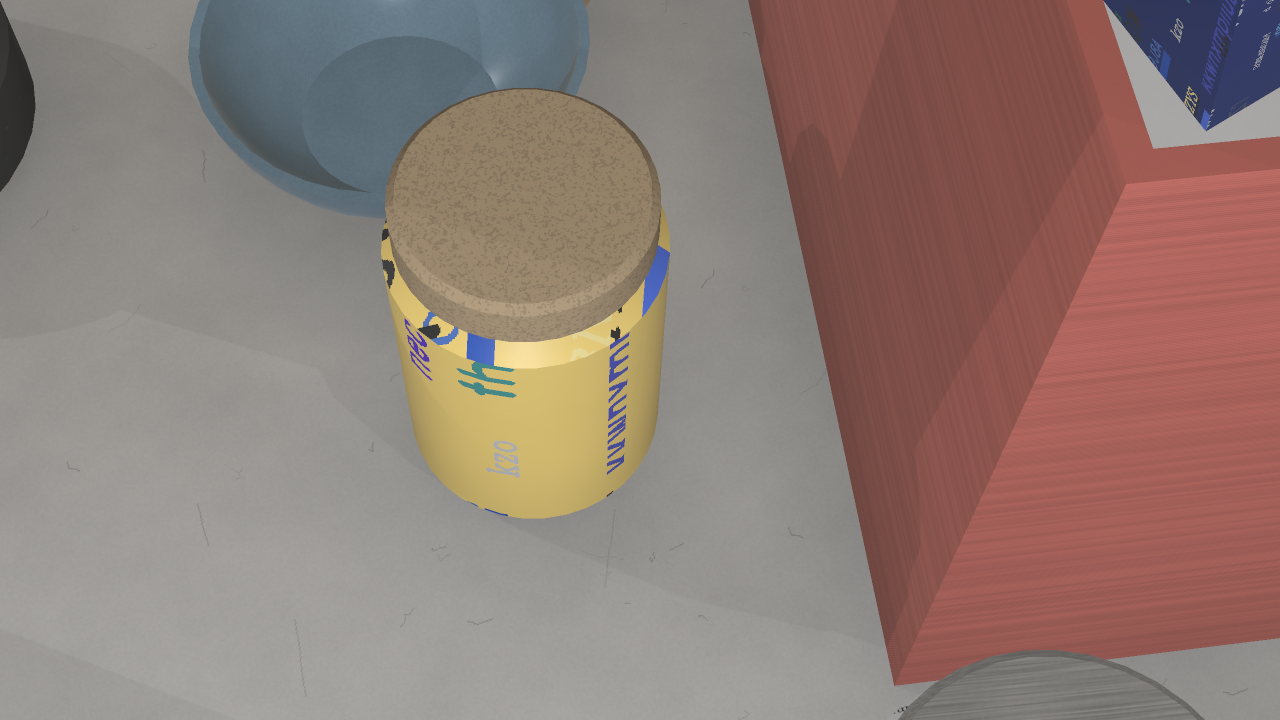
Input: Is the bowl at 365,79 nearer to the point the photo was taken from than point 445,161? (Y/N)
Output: N
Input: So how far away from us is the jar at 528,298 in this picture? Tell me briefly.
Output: Around 374mm.
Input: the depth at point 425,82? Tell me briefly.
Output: The camera is 530mm from point 425,82.
